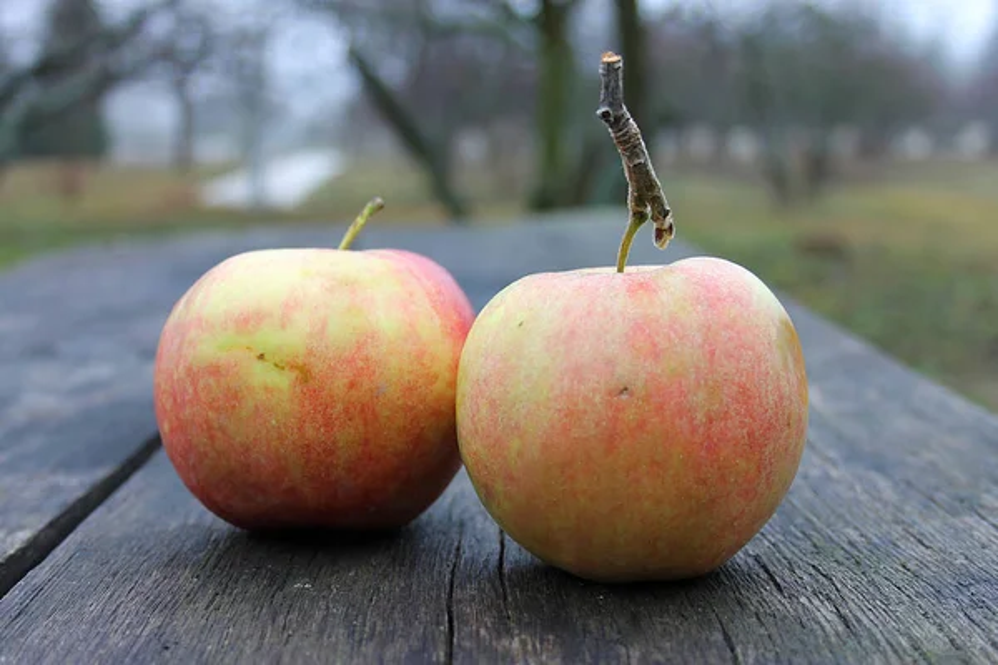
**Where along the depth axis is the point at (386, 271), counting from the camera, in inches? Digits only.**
15.0

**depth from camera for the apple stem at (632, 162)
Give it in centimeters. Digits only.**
34.4

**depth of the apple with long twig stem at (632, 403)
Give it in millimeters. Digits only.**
331

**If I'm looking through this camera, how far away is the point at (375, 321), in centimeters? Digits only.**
36.8

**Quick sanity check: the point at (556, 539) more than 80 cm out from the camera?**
Nope.

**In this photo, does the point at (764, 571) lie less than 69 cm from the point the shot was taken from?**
Yep.

